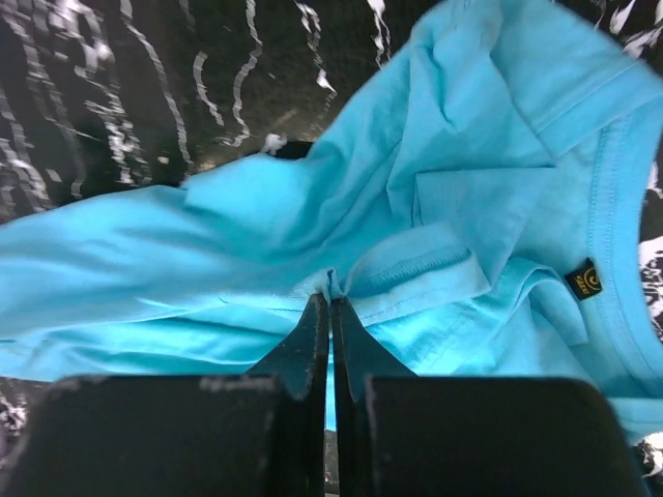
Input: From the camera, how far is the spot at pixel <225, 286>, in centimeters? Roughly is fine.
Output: about 25 cm
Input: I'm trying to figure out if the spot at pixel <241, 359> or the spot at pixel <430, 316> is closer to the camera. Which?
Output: the spot at pixel <430, 316>
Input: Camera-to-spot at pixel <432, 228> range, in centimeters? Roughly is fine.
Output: about 18 cm
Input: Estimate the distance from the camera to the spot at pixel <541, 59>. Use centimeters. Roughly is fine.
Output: about 18 cm
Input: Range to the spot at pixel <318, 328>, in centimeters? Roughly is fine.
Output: about 11 cm
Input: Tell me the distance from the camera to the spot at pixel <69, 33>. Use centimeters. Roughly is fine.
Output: about 25 cm
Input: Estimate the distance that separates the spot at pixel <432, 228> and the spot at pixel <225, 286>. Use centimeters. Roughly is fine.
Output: about 13 cm
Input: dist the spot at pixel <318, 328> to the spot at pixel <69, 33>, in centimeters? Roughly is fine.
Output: about 27 cm
